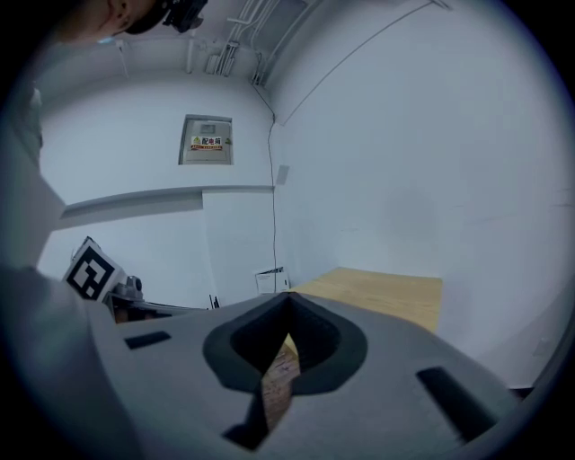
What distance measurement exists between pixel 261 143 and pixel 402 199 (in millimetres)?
1279

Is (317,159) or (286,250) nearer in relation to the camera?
(317,159)

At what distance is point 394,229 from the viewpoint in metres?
0.553

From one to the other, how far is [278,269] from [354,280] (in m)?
0.776

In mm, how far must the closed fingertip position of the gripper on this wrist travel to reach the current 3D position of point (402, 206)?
680

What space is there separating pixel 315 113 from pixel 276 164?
0.562 meters

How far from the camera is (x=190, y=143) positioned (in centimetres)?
92.4

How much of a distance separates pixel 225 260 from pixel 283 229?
60.4 centimetres

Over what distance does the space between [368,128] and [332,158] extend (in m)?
0.286

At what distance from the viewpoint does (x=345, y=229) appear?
799 millimetres

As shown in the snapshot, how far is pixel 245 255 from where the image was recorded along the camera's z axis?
43.86 inches

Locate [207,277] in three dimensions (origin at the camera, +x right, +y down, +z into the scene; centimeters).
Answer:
(-68.0, 42.0, 100.0)

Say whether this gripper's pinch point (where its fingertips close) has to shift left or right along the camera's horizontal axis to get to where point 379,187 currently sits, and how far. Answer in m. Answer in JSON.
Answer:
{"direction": "right", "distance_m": 0.462}

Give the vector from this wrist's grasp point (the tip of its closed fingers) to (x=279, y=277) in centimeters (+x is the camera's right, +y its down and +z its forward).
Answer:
(-6.7, 38.7, 103.9)

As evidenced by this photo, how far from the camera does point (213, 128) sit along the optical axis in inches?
40.48

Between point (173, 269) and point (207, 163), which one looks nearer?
point (173, 269)

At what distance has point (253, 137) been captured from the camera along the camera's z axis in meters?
1.182

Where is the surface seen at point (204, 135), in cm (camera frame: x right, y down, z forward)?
(-76.9, -84.3, 98.5)

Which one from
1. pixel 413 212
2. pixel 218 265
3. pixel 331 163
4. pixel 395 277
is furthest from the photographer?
pixel 218 265

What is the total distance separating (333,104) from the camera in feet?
2.262

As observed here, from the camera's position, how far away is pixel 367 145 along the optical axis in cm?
59.1

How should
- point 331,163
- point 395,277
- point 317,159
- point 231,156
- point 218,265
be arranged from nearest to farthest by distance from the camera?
point 395,277 → point 331,163 → point 317,159 → point 218,265 → point 231,156

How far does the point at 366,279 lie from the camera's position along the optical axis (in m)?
0.594

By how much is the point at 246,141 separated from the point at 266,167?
1.069ft

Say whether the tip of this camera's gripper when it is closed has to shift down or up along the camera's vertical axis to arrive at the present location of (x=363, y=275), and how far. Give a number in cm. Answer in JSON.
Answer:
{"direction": "down", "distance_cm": 20.6}

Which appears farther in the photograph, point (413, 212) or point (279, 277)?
point (279, 277)

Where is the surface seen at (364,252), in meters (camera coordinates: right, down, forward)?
(0.432, 0.147, 0.706)
